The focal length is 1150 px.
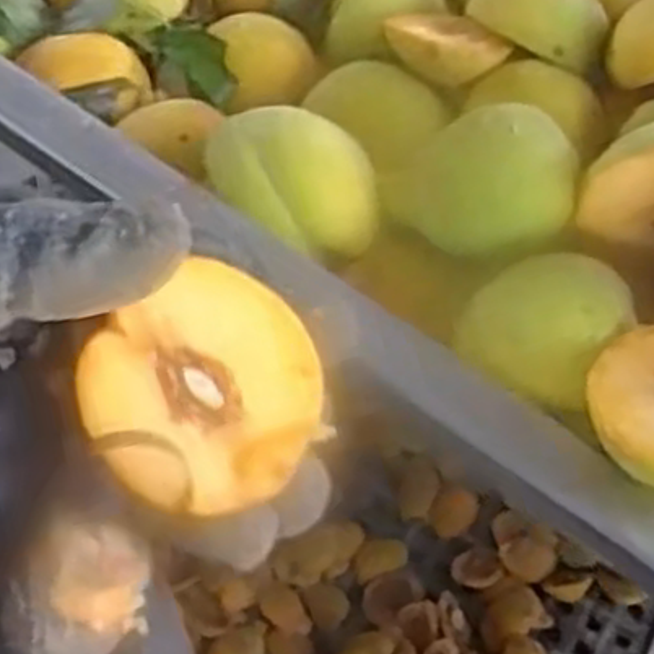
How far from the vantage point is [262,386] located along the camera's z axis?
26.0cm

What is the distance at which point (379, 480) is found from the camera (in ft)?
2.739

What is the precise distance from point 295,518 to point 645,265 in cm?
17.9

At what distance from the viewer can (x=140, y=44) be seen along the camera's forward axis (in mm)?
483

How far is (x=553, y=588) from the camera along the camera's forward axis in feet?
2.577

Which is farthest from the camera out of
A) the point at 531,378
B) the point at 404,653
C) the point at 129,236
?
the point at 404,653

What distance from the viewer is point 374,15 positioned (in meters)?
0.478

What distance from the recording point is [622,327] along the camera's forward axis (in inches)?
13.53

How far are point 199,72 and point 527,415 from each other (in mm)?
208

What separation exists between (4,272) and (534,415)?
165 mm

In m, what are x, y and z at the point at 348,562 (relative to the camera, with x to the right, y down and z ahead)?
(0.015, 0.159, 0.796)

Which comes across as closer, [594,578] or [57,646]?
[57,646]

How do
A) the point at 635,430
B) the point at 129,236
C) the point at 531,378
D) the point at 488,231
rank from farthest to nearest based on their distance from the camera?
1. the point at 488,231
2. the point at 531,378
3. the point at 635,430
4. the point at 129,236

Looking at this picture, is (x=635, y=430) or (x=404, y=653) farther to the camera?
(x=404, y=653)

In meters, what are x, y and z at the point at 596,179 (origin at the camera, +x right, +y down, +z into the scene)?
(0.085, -0.047, 0.362)

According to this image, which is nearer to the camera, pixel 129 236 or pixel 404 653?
pixel 129 236

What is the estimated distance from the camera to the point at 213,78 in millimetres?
460

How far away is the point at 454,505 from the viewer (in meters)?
0.811

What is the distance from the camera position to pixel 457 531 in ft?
2.651

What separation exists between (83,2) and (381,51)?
127 mm

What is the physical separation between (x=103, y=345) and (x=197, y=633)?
52.3 cm

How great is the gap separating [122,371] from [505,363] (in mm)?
132

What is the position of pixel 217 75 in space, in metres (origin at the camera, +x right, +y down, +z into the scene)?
(-0.044, -0.101, 0.460)
